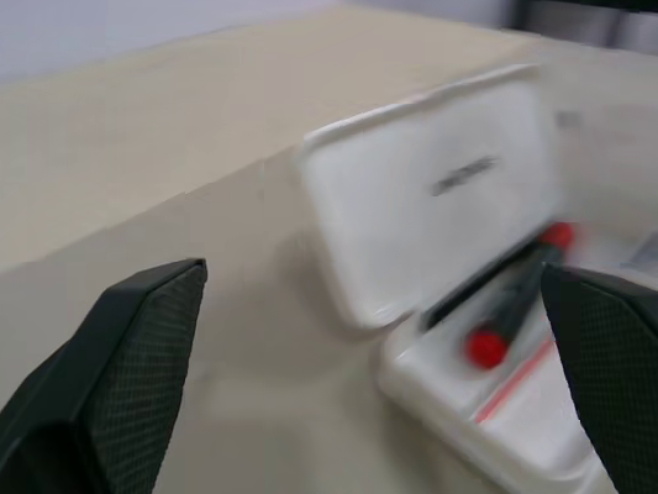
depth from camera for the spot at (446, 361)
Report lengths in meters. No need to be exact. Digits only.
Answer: 0.19
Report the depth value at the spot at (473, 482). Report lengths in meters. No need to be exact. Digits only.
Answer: 0.16
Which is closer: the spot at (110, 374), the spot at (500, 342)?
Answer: spot at (110, 374)
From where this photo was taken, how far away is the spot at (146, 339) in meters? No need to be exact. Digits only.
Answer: 0.07
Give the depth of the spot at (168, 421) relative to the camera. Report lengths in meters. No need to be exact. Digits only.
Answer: 0.08
